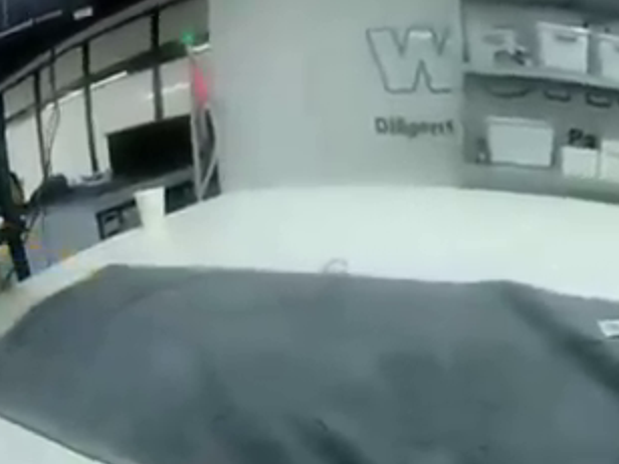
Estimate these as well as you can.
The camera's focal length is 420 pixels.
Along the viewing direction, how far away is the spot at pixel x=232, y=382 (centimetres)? About 29.3 cm.
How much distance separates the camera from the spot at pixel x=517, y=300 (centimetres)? About 38.3 cm.
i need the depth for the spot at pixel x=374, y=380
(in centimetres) About 28.0 cm.
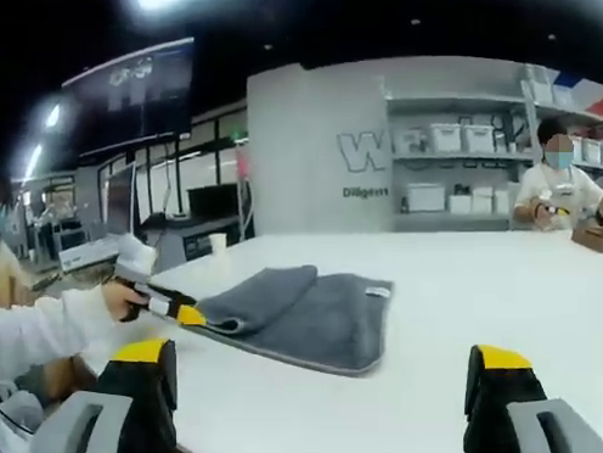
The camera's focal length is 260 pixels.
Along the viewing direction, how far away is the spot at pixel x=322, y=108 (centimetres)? About 287.8 cm.
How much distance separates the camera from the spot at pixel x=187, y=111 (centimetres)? About 65.3 cm.
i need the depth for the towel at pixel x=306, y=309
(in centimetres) About 48.1 cm.
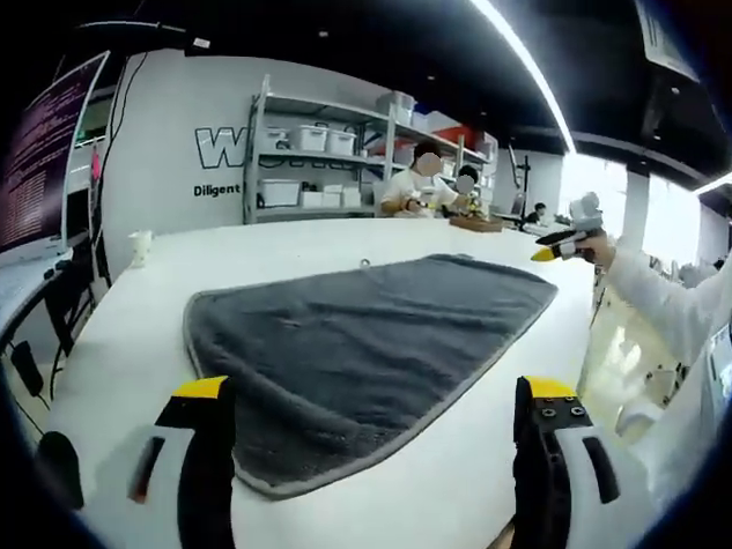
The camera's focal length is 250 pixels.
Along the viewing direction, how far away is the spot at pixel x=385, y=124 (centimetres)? About 270.0 cm.
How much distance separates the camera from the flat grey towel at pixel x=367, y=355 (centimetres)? About 24.7 cm.
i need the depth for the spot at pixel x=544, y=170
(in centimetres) About 460.2 cm.
